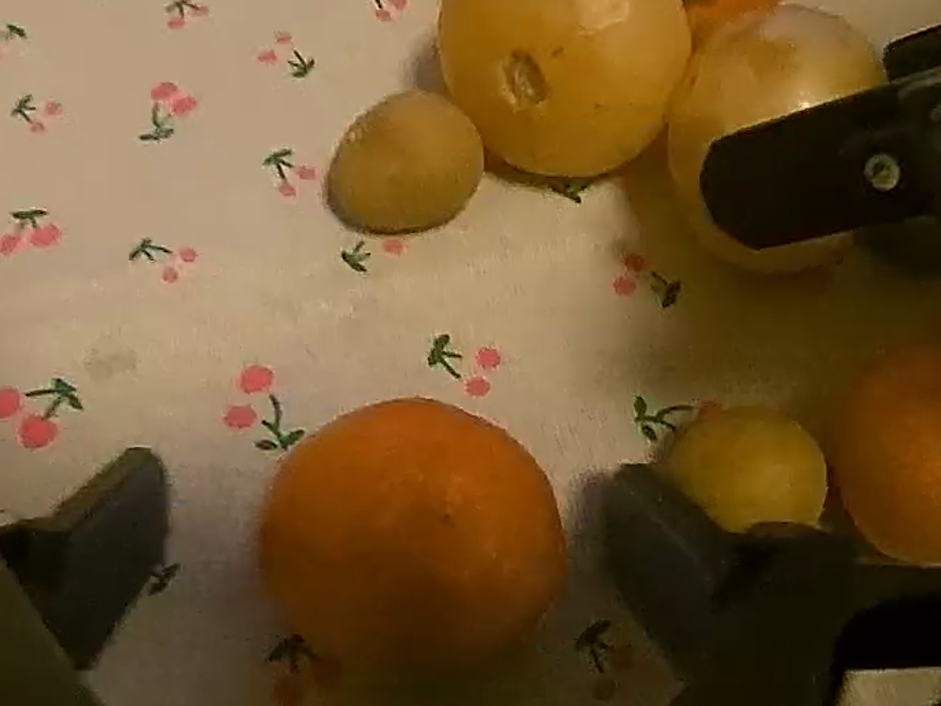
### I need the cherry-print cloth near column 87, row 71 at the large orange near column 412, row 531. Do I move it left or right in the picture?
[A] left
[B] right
B

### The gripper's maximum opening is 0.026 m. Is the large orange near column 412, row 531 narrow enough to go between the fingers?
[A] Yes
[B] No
B

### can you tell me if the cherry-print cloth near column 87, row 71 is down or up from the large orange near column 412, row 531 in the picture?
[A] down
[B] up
B

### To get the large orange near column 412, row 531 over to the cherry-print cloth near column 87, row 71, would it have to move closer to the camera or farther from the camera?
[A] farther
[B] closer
A

